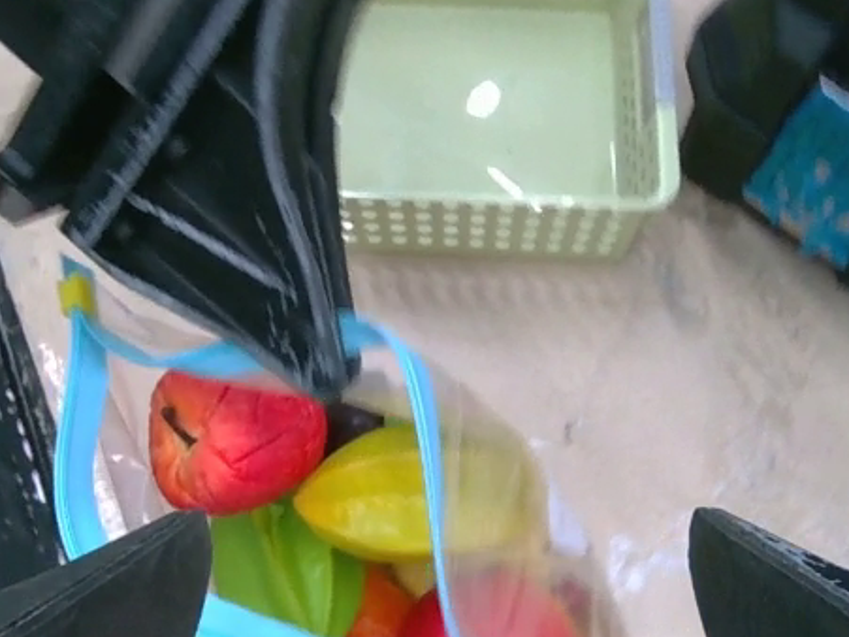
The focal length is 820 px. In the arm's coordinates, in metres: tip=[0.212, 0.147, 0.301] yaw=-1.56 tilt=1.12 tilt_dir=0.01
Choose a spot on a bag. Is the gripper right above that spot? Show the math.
Bag: at (407, 581)
Where the gripper would land: (449, 607)
Error right in the image: about -0.018 m
Error up in the image: about 0.006 m
Image right, in the arm's axes = (cos(yaw), sin(yaw)) = (cos(-1.56), sin(-1.56)) = (0.011, -1.000)
Image up, in the arm's axes = (-sin(yaw), cos(yaw)) = (1.000, 0.011)
Move = error right * image right + error up * image up = -0.018 * (0.011, -1.000) + 0.006 * (1.000, 0.011) = (0.006, 0.018) m
Goal = tip + move = (0.212, 0.147) + (0.006, 0.018) = (0.218, 0.165) m
Length of the move = sqrt(0.006^2 + 0.018^2) = 0.019 m
Lined up (within 0.02 m)? 0.019 < 0.02, so yes
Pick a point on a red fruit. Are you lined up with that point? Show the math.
Red fruit: at (236, 434)
Where the gripper would land: (449, 607)
Error right in the image: about -0.077 m
Error up in the image: about 0.052 m
Image right, in the arm's axes = (cos(yaw), sin(yaw)) = (cos(-1.56), sin(-1.56)) = (0.011, -1.000)
Image up, in the arm's axes = (-sin(yaw), cos(yaw)) = (1.000, 0.011)
Move = error right * image right + error up * image up = -0.077 * (0.011, -1.000) + 0.052 * (1.000, 0.011) = (0.051, 0.078) m
Goal = tip + move = (0.212, 0.147) + (0.051, 0.078) = (0.263, 0.225) m
Length of the move = sqrt(0.051^2 + 0.078^2) = 0.093 m
Lined up (within 0.02 m)? 0.093 >= 0.02, so no
